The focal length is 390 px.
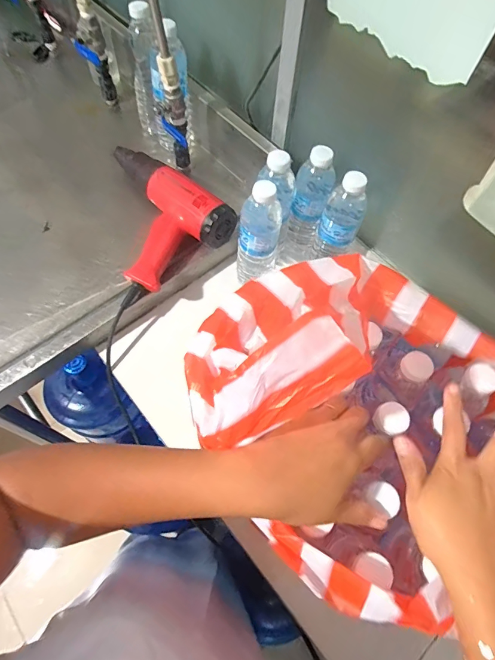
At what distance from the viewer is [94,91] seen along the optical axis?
0.82 metres

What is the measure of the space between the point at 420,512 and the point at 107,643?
24.8 centimetres

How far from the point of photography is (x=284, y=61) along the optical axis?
559 mm

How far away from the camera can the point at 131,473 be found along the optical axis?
300 mm

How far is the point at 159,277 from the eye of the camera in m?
0.61

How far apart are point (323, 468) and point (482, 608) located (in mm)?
139

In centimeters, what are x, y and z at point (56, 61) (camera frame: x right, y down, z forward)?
(-46.5, -65.5, 96.0)

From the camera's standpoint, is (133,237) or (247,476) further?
(133,237)

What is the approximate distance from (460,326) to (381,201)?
29.0 centimetres

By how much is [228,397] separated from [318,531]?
0.468ft

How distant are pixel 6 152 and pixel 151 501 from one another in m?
0.99

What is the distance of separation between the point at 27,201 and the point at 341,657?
82.1 centimetres

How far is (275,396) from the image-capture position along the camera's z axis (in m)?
0.29

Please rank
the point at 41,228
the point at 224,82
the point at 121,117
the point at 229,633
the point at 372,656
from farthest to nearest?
1. the point at 121,117
2. the point at 224,82
3. the point at 41,228
4. the point at 372,656
5. the point at 229,633

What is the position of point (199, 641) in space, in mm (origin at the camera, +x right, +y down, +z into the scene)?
(-37, 244, 309)

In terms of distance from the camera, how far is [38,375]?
1.888 feet

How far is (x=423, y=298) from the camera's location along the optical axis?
0.41 metres

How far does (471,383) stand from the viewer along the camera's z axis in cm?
40.3

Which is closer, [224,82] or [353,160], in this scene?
[353,160]

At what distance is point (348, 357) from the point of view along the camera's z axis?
0.28 meters

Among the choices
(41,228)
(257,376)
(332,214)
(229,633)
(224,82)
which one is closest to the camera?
(257,376)

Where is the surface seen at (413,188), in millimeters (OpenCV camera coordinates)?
(250, -212, 592)

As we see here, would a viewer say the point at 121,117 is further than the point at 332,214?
Yes
